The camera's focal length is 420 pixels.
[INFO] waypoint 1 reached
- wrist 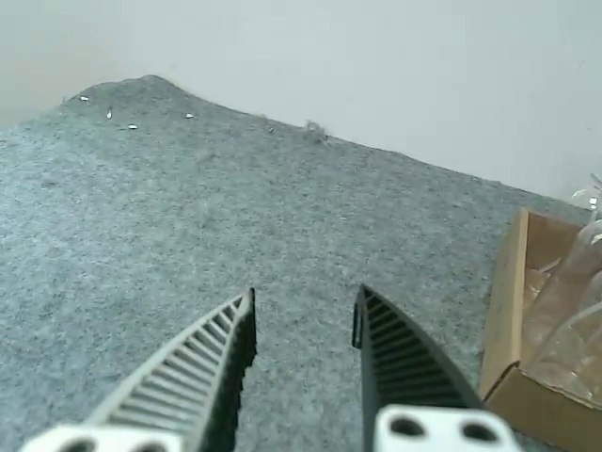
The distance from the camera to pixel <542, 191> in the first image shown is 46 centimeters.
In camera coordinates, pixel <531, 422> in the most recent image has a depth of 24 centimeters.
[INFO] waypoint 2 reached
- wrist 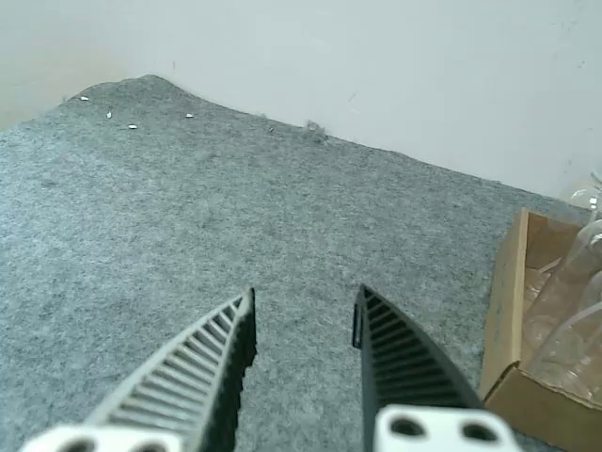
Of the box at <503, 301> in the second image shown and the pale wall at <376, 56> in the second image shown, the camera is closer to the box.
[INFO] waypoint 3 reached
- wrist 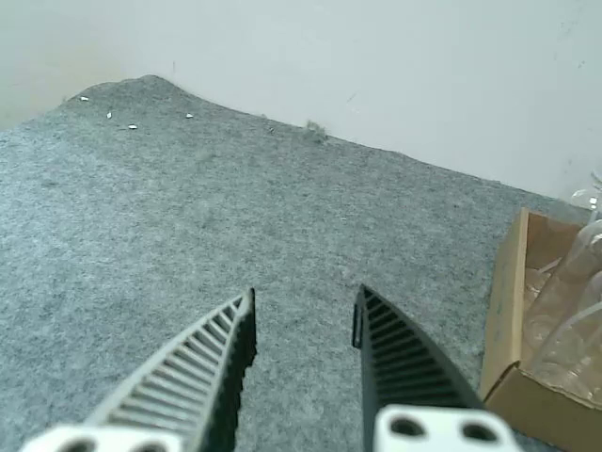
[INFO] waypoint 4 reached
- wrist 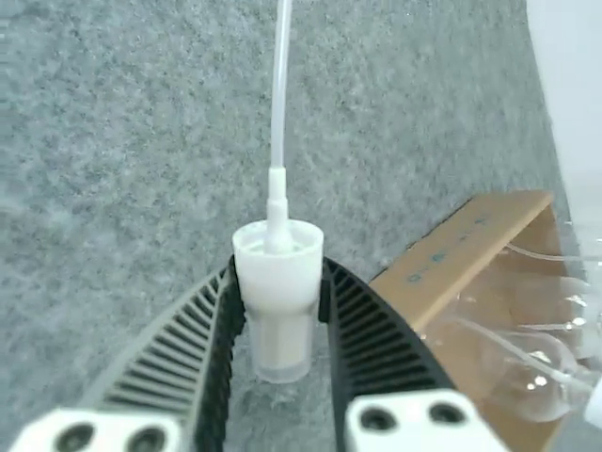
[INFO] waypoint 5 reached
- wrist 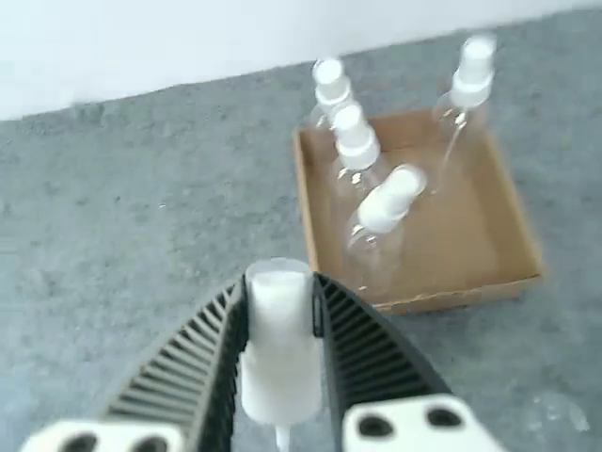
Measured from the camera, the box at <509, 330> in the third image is 25 centimeters away.
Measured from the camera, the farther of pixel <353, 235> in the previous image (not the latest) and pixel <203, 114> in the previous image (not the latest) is pixel <353, 235> in the previous image (not the latest).
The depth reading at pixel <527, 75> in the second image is 41 centimeters.
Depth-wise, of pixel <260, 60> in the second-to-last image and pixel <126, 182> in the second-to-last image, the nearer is pixel <126, 182> in the second-to-last image.
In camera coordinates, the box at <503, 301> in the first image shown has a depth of 29 centimeters.
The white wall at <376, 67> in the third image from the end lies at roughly 47 centimeters from the camera.
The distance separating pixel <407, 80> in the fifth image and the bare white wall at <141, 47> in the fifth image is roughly 29 centimeters.
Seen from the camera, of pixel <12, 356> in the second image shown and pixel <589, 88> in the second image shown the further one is pixel <589, 88> in the second image shown.
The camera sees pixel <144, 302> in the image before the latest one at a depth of 19 centimeters.
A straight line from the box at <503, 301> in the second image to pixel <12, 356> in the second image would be 32 centimeters long.
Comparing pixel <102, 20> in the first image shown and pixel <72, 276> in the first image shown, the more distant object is pixel <102, 20> in the first image shown.
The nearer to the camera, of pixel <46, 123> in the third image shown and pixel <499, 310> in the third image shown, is pixel <499, 310> in the third image shown.
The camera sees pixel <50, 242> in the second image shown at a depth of 35 centimeters.
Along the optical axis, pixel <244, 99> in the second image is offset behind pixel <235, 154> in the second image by 9 centimeters.
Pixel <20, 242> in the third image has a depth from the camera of 35 centimeters.
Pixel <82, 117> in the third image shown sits 52 centimeters from the camera.
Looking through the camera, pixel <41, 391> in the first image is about 25 centimeters away.
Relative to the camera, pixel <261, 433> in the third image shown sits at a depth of 24 centimeters.
